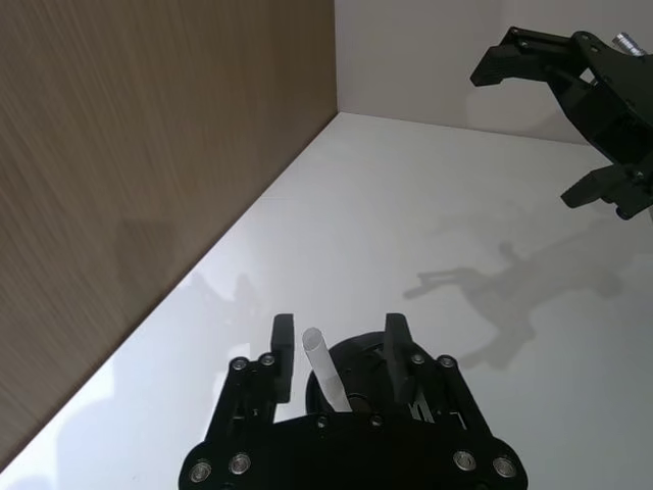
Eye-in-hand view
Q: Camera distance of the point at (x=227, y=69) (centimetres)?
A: 45.8
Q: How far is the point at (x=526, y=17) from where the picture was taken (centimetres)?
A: 55.7
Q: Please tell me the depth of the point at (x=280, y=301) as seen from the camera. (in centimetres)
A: 43.3
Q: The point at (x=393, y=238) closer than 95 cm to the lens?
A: Yep.
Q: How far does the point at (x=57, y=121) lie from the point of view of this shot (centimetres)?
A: 29.1
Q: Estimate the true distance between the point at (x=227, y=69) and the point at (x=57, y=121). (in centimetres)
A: 21.8
